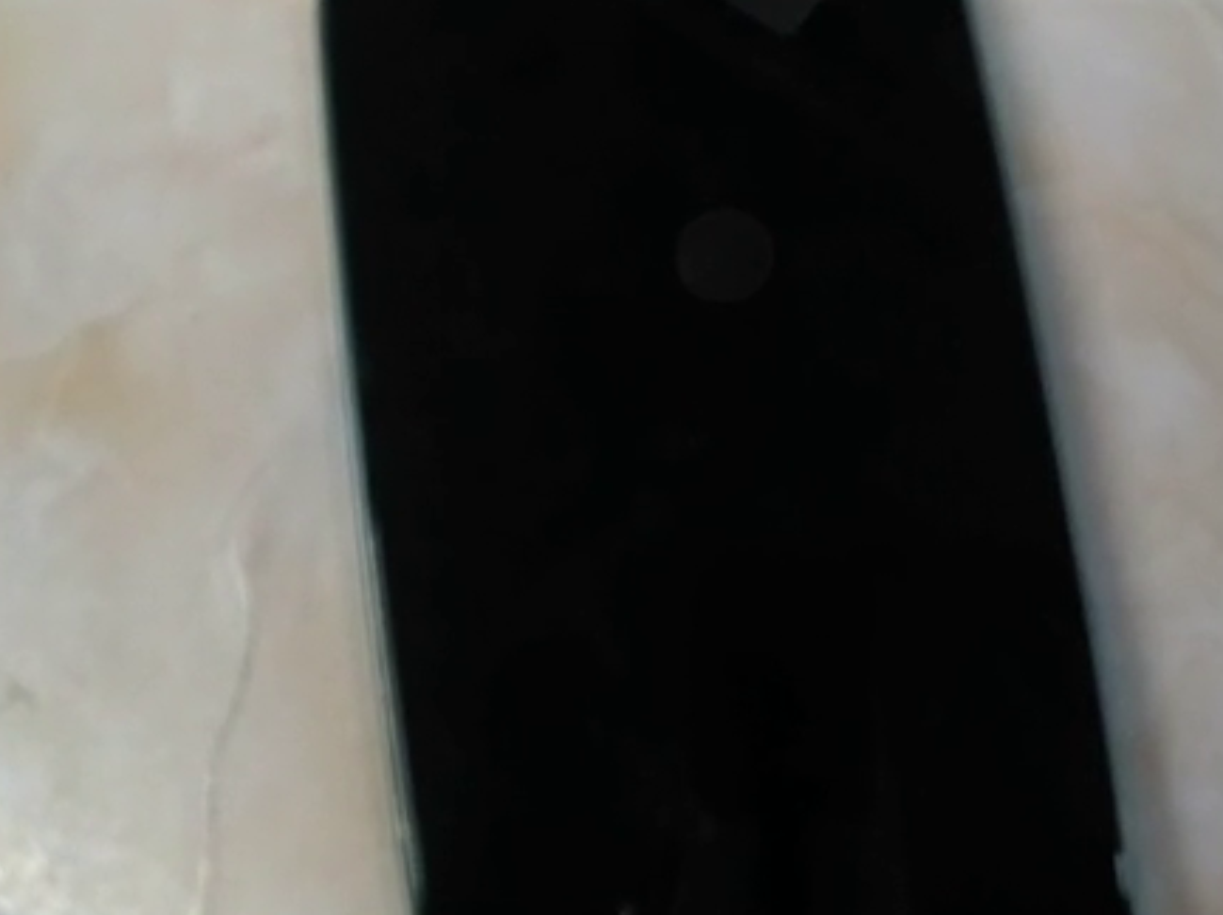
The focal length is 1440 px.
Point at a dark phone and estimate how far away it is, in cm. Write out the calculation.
Position in the image: (741, 639)
Edges: (375, 520), (1046, 424)
Apparent span = sqrt((1046 - 375)^2 + (520 - 424)^2) = 678 px
True span: about 6.8 cm
Distance = focal length * true span / apparent span = 1440 * 6.8 / 678 = 14.4 cm
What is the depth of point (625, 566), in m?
0.142
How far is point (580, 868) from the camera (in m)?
0.136
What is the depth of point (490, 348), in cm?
14.7
